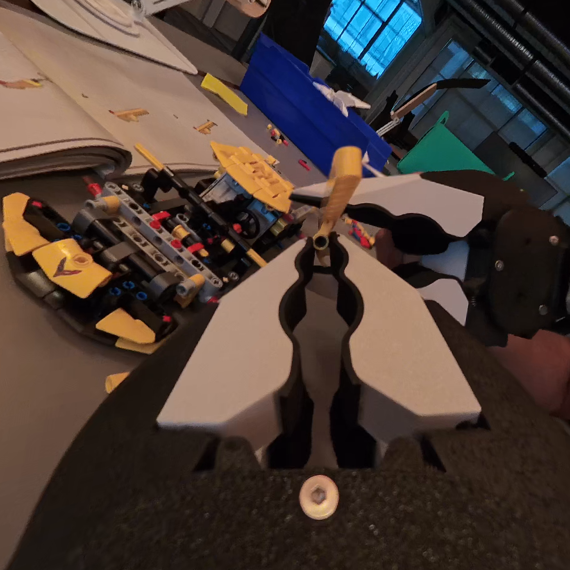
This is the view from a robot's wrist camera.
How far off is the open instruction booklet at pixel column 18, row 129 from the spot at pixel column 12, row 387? ~14.1cm
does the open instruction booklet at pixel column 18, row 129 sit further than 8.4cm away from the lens Yes
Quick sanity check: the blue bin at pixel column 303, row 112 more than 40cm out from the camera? Yes
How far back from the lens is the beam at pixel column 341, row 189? ~11.3cm
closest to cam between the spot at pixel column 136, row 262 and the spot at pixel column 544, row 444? The spot at pixel column 544, row 444
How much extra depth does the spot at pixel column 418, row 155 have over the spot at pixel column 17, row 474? ~125.7cm
